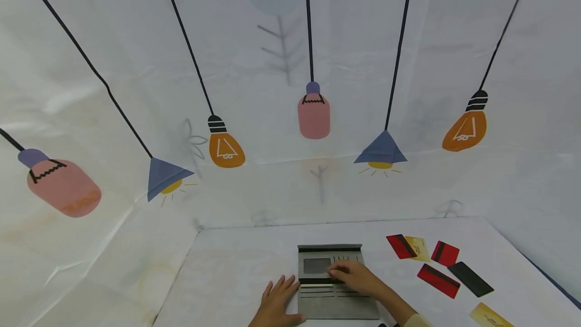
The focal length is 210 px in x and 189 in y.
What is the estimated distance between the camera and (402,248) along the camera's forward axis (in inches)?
24.73

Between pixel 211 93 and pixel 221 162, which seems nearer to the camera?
pixel 211 93

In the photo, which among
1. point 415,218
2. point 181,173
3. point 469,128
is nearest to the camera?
point 469,128

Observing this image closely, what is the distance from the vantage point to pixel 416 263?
1.916 ft

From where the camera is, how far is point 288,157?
573mm

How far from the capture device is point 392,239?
659mm

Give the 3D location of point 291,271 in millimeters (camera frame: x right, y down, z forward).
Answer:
(3, 344, 602)

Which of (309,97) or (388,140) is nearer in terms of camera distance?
(309,97)

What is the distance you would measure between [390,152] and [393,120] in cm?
9.9

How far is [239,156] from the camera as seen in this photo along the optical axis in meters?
0.573

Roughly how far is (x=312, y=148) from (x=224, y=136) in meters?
0.234

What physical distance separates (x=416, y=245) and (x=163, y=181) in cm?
76.7

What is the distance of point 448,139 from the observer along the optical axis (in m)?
0.530

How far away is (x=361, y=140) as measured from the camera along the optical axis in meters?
0.539

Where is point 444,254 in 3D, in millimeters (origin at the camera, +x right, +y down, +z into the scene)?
(444, 289, 600)

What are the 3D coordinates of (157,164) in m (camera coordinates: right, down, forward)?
(-0.355, 0.001, 0.556)

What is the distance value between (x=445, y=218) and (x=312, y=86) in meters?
0.673

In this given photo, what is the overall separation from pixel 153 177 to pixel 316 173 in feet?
1.453

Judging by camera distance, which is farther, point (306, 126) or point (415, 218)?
point (415, 218)

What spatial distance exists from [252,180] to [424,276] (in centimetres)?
55.2

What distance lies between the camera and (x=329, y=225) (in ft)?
2.421

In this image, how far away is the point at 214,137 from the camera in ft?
1.796

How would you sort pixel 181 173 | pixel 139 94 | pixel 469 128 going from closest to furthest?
pixel 139 94, pixel 469 128, pixel 181 173
